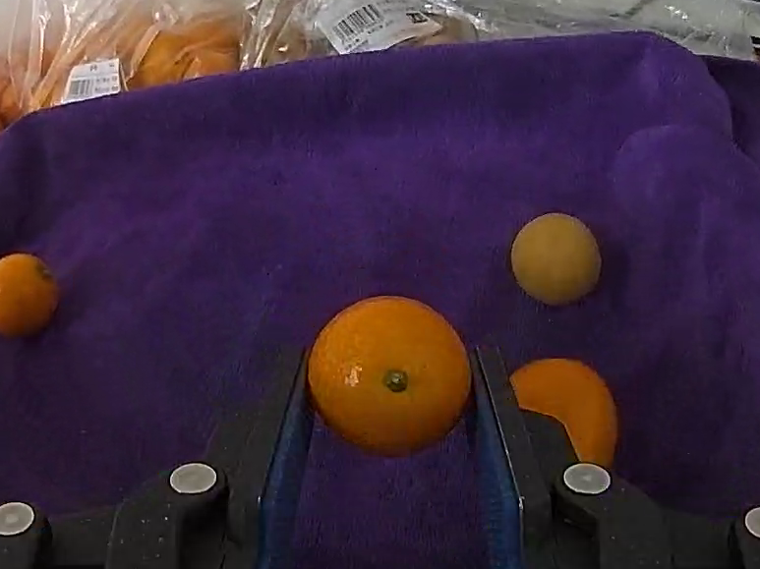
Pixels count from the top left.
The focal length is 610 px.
Query: If the rule is 'grab the tan round fruit at pixel (555, 256) unless it is farther from the camera than the smooth orange at pixel (385, 368)', should the tan round fruit at pixel (555, 256) be grabbed? Answer in JSON.
Result: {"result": "no"}
Query: Using a camera frame where z increases straight out from the lens, is the z value of the tan round fruit at pixel (555, 256) smaller than that of the smooth orange at pixel (385, 368)? Answer in JSON.
Result: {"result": "no"}
Query: Turned upside down by a half turn, would the image show the tan round fruit at pixel (555, 256) in its right half? Answer in JSON.
Result: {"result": "no"}
Query: If a visual-servo error is the smooth orange at pixel (385, 368)'s pixel position minus the tan round fruit at pixel (555, 256)'s, does the x part of that error point left or right? Answer in JSON.
Result: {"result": "left"}
Query: Turn the image upside down: which of the tan round fruit at pixel (555, 256) or the smooth orange at pixel (385, 368) would now appear higher? Answer in JSON.
Result: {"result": "the smooth orange"}
